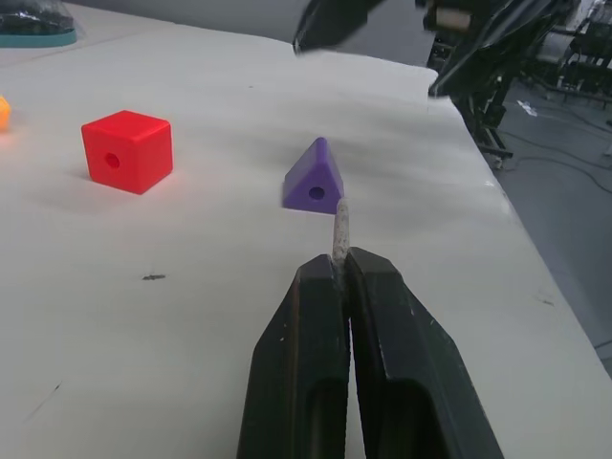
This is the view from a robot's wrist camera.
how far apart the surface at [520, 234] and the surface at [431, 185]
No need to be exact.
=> 6 cm.
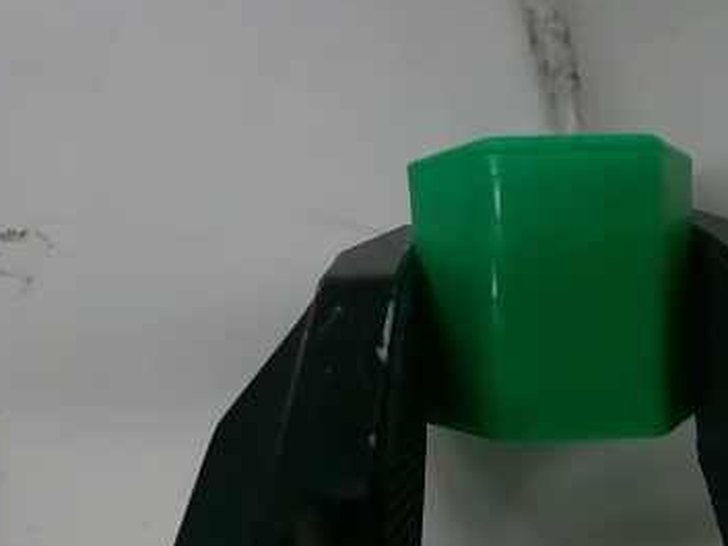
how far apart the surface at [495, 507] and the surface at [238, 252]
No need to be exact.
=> 5 cm.
